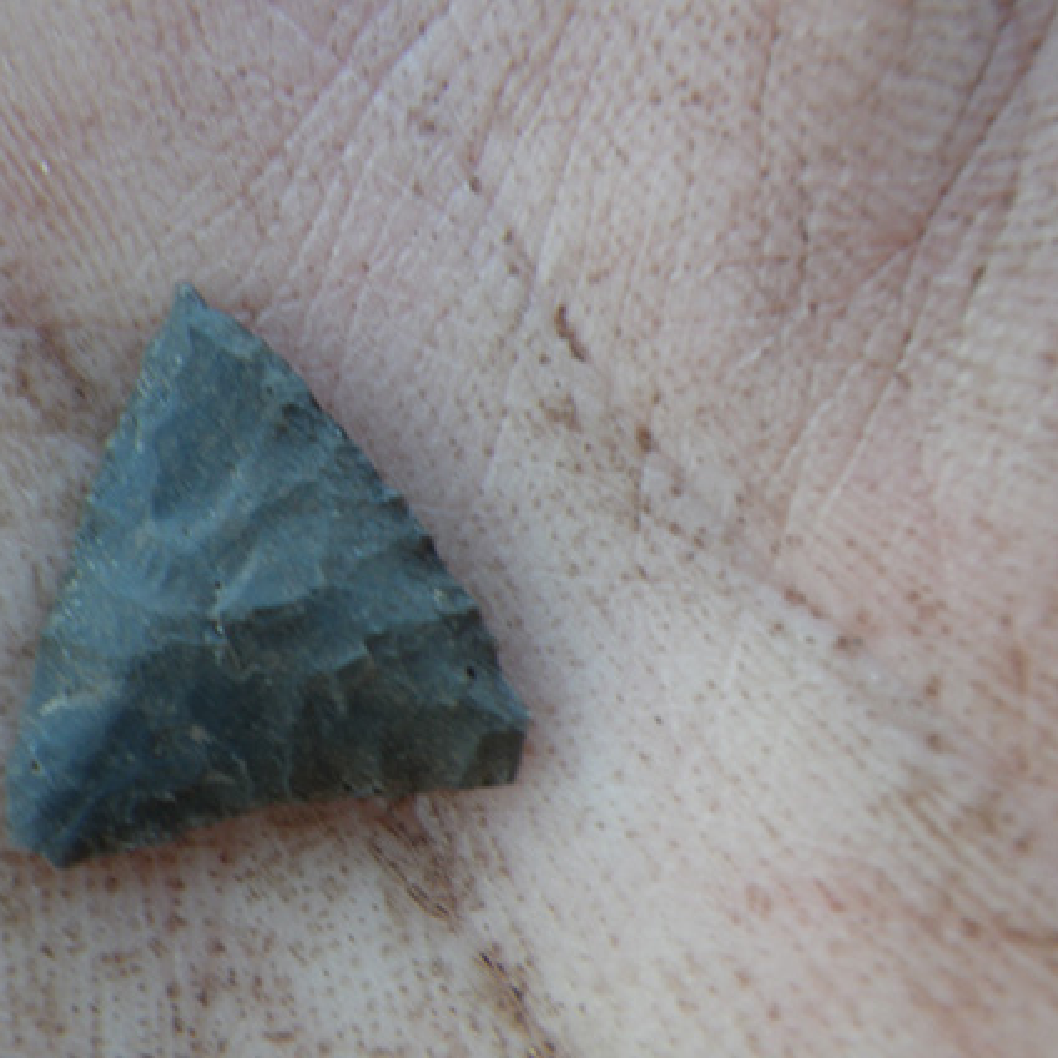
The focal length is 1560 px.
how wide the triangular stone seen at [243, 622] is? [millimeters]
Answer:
20 millimeters
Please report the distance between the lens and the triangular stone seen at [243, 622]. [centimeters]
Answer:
6.3 centimeters
